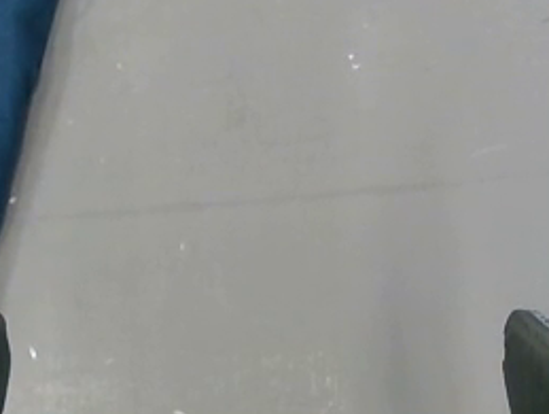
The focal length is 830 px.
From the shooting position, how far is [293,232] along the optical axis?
13.83 inches

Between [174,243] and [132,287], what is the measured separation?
27mm

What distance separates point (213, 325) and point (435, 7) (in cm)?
16.6

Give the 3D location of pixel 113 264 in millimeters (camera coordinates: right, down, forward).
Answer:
(-72, 25, 369)

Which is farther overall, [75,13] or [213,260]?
[75,13]

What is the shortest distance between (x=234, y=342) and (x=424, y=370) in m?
0.079

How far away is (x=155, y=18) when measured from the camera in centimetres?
39.1

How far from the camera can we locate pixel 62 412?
1.182 ft

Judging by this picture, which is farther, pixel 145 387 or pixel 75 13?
pixel 75 13

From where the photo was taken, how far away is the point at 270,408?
33.8 centimetres

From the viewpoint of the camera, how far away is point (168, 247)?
0.364m

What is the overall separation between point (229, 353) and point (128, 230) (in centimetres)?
7.3

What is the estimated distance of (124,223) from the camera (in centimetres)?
37.2

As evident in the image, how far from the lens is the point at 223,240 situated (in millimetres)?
359

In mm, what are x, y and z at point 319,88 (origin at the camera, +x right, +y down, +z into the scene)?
(19, -52, 363)

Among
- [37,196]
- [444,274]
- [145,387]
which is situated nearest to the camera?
[444,274]

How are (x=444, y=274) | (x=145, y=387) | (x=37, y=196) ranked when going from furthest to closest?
(x=37, y=196)
(x=145, y=387)
(x=444, y=274)

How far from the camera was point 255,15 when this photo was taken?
0.378 metres

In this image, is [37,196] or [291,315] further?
[37,196]

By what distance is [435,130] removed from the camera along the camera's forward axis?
345 millimetres

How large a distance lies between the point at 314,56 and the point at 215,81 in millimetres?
47

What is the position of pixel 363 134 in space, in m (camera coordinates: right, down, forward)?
(0.038, -0.030, 0.353)

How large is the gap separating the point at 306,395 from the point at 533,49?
169mm
